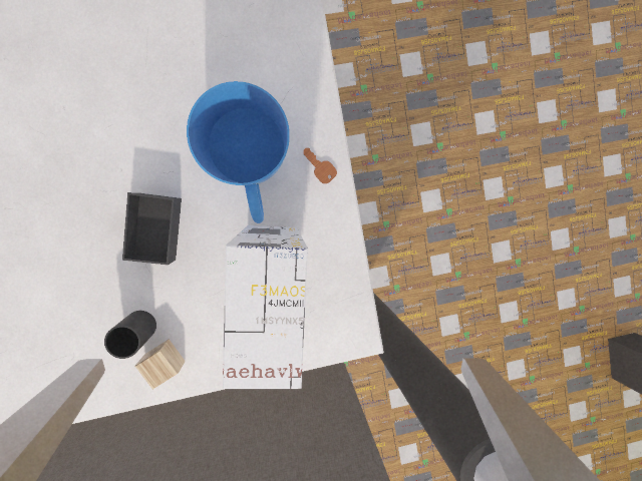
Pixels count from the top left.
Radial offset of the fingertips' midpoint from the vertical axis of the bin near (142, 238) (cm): 12.6
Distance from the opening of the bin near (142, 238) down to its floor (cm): 2.7
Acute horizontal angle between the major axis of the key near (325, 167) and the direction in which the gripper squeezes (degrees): 47
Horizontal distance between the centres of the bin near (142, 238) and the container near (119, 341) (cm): 10.5
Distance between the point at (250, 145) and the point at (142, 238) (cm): 14.5
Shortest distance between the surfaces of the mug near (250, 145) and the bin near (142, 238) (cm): 4.5
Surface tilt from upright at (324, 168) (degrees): 89
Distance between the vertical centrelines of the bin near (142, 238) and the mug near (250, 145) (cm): 12.3
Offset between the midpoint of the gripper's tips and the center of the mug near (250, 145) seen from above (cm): 10.5
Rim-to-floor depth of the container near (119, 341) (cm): 4.4
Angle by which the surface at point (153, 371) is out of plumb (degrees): 90
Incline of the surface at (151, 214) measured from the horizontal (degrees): 0
